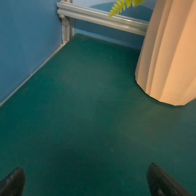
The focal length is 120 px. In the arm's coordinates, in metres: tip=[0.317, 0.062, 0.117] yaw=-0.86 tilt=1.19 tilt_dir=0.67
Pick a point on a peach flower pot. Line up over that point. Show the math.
Peach flower pot: at (194, 48)
Spot straight below the gripper: (74, 193)
Offset right in the image ≈ 0.169 m
Offset up in the image ≈ 0.152 m
Image right, in the arm's axes = (cos(yaw), sin(yaw)) = (cos(-0.86), sin(-0.86)) = (0.652, -0.758)
Image up, in the arm's axes = (-sin(yaw), cos(yaw)) = (0.758, 0.652)
Move = offset right × image right + offset up × image up = 0.169 × (0.652, -0.758) + 0.152 × (0.758, 0.652) = (0.225, -0.029) m
New position = tip + move = (0.317, 0.062) + (0.225, -0.029) = (0.542, 0.033) m
Distance to move = √(0.225² + (-0.029)²) = 0.227 m
Lined up before the move (within 0.02 m)? 0.227 ≥ 0.02, so no
